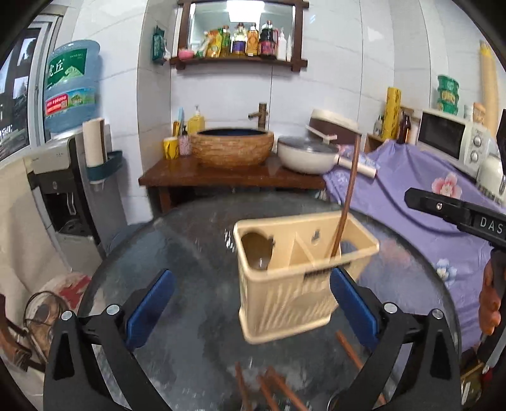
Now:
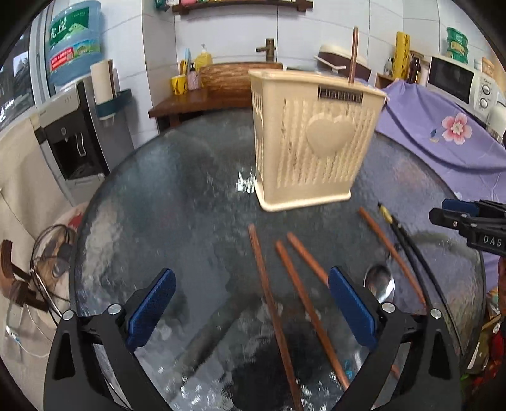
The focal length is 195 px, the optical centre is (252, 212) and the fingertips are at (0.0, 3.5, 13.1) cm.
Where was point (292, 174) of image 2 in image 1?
[274, 321]
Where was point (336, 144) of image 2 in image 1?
[318, 298]
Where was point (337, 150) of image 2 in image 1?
[318, 300]
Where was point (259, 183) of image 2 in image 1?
[244, 313]
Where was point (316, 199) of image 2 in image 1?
[297, 328]
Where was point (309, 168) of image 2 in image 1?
[290, 314]
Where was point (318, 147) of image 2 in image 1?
[300, 304]
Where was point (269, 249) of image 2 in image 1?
[250, 383]
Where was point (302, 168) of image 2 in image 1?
[284, 316]
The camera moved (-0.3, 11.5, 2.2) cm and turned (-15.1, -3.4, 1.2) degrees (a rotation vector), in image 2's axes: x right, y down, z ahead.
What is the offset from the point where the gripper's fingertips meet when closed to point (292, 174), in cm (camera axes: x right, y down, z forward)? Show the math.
Match in image 1: (274, 321)
Lens distortion: too large to triangulate
Estimated depth ≈ 20.7 cm
Right of the camera ≈ 4.3 cm
Down from the camera ≈ -4.2 cm
From the fingertips = (right, down, depth) - fingertips = (4.3, -4.2, 20.7) - (0.0, 3.5, 13.1) = (4.3, -7.7, 7.6) cm
If I closed now, would that point be between the fingertips? no
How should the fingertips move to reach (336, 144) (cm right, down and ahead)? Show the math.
Match in image 1: (318, 298)
Lens distortion: too large to triangulate
Estimated depth ≈ 18.2 cm
Right of the camera ≈ 8.8 cm
Down from the camera ≈ -7.2 cm
From the fingertips = (right, down, depth) - fingertips = (8.8, -7.2, 18.2) - (0.0, 3.5, 13.1) = (8.8, -10.7, 5.1) cm
If I closed now, would that point be between the fingertips? no
